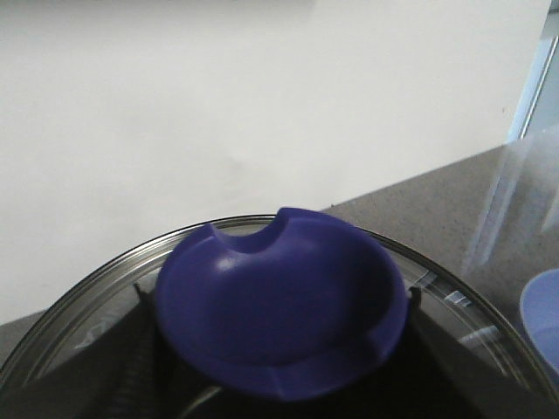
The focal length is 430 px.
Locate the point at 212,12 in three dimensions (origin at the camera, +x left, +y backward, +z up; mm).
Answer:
(55, -356, 148)

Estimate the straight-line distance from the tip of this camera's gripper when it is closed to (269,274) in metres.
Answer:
0.01

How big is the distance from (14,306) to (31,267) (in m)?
0.04

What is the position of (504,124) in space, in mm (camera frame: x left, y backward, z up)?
(-365, -706, 110)

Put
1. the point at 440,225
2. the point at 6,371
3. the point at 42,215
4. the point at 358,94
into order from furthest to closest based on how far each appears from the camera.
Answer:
the point at 440,225 > the point at 358,94 > the point at 42,215 > the point at 6,371

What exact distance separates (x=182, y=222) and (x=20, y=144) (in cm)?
16.4

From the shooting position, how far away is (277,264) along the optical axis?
124 mm

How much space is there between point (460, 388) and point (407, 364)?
1.05 inches

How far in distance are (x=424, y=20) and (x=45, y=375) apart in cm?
52.0

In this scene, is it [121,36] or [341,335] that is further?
[121,36]

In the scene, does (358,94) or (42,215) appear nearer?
(42,215)

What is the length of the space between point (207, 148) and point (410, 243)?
10.50 inches

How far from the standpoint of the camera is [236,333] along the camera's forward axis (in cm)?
11.0

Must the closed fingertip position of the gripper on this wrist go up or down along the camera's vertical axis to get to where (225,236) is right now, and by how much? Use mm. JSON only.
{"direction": "up", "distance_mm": 20}

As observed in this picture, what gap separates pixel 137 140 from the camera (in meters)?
0.37

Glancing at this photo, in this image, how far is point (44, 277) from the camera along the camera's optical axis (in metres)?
0.39

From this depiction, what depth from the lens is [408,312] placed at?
105mm

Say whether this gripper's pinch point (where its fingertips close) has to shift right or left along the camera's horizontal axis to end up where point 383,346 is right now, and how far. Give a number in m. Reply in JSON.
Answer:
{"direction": "right", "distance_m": 0.024}

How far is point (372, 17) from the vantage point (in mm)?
450

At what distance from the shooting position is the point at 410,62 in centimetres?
51.4

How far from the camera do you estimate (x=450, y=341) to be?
0.09 metres

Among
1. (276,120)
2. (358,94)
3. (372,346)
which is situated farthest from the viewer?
(358,94)

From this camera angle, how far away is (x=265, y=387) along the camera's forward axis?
0.293 feet

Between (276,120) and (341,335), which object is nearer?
(341,335)

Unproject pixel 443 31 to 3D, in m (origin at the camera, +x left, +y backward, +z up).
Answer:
(-0.195, -0.519, 0.192)

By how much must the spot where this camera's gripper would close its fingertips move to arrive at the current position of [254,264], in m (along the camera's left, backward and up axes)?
(0.007, -0.008, 0.012)

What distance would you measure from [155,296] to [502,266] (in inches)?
18.89
